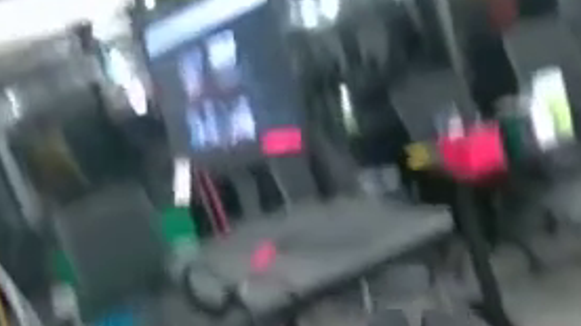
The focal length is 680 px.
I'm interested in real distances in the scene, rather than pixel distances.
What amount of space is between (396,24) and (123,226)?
5.911 feet

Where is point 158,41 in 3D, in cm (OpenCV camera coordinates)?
(-28.6, -26.7, 156.6)

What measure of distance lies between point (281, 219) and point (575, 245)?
92.97 inches

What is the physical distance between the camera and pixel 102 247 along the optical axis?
321.3 centimetres

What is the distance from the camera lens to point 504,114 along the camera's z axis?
2.45 m

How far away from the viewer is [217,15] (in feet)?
4.37

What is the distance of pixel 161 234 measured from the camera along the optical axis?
11.046ft

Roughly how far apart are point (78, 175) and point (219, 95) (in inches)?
94.18

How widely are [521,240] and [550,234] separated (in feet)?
0.54

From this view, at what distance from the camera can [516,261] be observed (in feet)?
11.45

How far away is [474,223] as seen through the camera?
2772mm

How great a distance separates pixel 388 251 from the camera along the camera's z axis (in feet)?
3.93

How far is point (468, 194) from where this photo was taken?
2709 mm

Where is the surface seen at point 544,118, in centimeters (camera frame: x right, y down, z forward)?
(93.2, -16.1, 245.4)

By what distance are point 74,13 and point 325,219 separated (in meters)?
2.40

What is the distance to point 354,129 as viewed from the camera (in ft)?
12.53

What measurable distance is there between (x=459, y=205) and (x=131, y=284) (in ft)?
5.09

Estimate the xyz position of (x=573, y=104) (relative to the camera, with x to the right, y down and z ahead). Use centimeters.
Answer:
(107.7, -22.3, 253.6)
